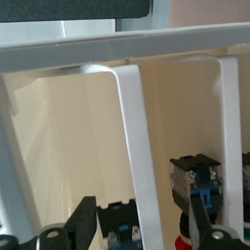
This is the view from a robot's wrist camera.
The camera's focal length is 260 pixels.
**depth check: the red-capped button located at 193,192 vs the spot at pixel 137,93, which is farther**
the red-capped button located at 193,192

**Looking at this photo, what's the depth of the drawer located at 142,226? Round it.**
16 centimeters

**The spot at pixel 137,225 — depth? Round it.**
18 centimeters

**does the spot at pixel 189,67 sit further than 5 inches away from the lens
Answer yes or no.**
yes

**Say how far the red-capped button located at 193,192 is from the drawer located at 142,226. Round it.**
5 centimeters

